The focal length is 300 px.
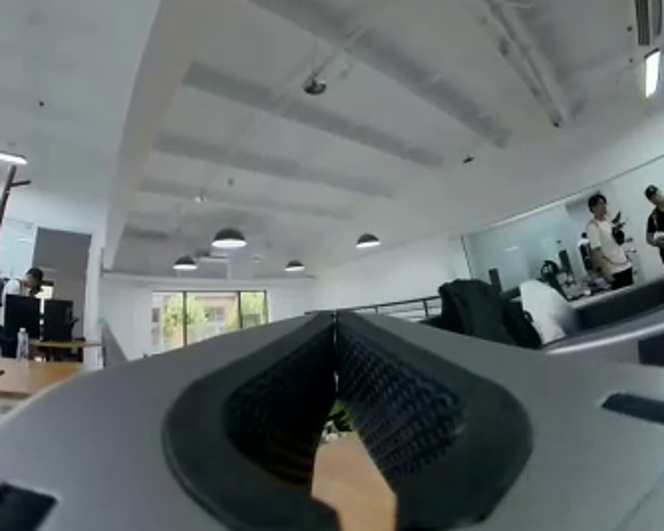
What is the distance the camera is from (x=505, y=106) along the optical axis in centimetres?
384.1

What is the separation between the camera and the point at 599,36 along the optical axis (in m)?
2.132

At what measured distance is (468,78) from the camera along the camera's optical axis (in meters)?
3.160

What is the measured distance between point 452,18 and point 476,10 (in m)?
0.418

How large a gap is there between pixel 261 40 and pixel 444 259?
5.229 metres

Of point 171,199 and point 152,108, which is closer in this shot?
point 152,108

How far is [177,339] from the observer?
21.056 feet

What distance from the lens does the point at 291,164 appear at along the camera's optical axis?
16.495 ft

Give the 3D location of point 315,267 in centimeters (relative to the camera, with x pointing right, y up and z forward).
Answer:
(-41.7, -5.8, 760.2)

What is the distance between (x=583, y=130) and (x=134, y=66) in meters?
6.707

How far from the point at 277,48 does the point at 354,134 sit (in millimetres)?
1946

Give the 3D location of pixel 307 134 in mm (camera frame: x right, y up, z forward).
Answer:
(-378, 1914, 4129)

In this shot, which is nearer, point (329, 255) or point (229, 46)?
point (229, 46)

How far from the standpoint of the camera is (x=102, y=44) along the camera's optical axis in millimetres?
2050

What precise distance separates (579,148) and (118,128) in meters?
7.358

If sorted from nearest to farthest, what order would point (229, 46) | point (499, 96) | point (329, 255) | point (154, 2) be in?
point (154, 2) < point (229, 46) < point (499, 96) < point (329, 255)

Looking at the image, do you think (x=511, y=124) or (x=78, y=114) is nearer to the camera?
(x=78, y=114)

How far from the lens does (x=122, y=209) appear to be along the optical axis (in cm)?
272.5

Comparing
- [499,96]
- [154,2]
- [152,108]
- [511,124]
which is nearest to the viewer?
[152,108]

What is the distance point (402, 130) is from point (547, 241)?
3.458m

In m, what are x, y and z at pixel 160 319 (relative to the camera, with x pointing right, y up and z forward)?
(-3.706, -1.330, 6.326)

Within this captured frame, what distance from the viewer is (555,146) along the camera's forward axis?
4276mm

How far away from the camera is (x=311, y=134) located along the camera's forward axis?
413.9 centimetres
